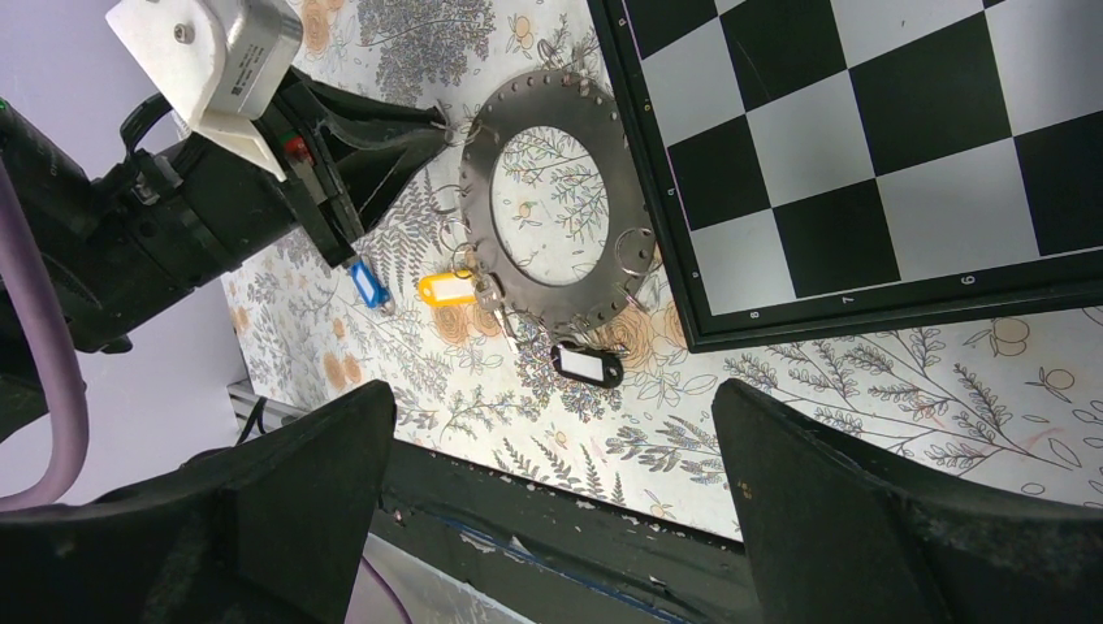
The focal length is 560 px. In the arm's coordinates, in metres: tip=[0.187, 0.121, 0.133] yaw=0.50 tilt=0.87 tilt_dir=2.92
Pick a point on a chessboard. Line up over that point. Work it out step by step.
Chessboard: pixel (866, 133)
Going straight down, the gripper lands at: (737, 294)
Gap right in the picture ≈ 0.038 m
Gap up in the picture ≈ 0.063 m
Picture right, in the arm's axes = (cos(yaw), sin(yaw)) = (cos(0.50), sin(0.50)) = (0.878, 0.479)
Picture up, in the arm's axes = (-sin(yaw), cos(yaw)) = (-0.479, 0.878)
Move = gap right × picture right + gap up × picture up = 0.038 × (0.878, 0.479) + 0.063 × (-0.479, 0.878) = (0.003, 0.074) m
New position = tip + move = (0.187, 0.121) + (0.003, 0.074) = (0.190, 0.195) m
Distance to move = √(0.003² + 0.074²) = 0.074 m
Already lined up (within 0.02 m)? 0.074 ≥ 0.02, so no
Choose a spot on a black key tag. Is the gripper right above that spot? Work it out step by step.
Black key tag: pixel (587, 364)
Going straight down, the gripper lands at: (737, 294)
Gap right in the picture ≈ -0.089 m
Gap up in the picture ≈ -0.062 m
Picture right, in the arm's axes = (cos(yaw), sin(yaw)) = (cos(0.50), sin(0.50)) = (0.878, 0.479)
Picture up, in the arm's axes = (-sin(yaw), cos(yaw)) = (-0.479, 0.878)
Move = gap right × picture right + gap up × picture up = -0.089 × (0.878, 0.479) + (-0.062) × (-0.479, 0.878) = (-0.048, -0.097) m
New position = tip + move = (0.187, 0.121) + (-0.048, -0.097) = (0.139, 0.024) m
Distance to move = √((-0.048)² + (-0.097)²) = 0.108 m
Lined up (within 0.02 m)? 0.108 ≥ 0.02, so no
